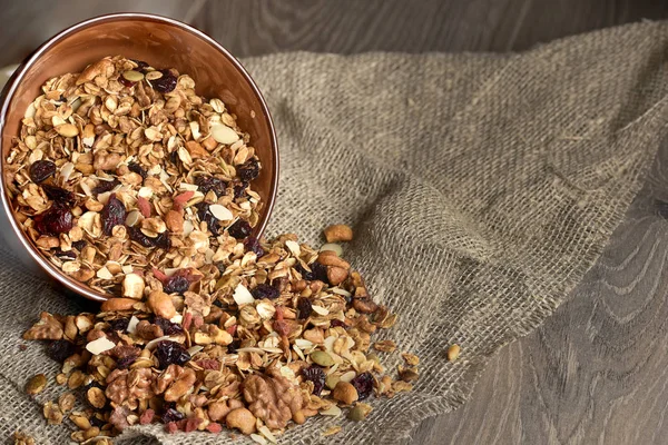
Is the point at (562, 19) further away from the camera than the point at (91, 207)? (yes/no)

yes

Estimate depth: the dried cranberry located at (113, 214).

625 millimetres

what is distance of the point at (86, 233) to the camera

626 millimetres

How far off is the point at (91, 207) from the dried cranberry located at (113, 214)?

10 millimetres

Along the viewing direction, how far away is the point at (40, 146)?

636 millimetres

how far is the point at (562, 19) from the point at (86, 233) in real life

334 millimetres

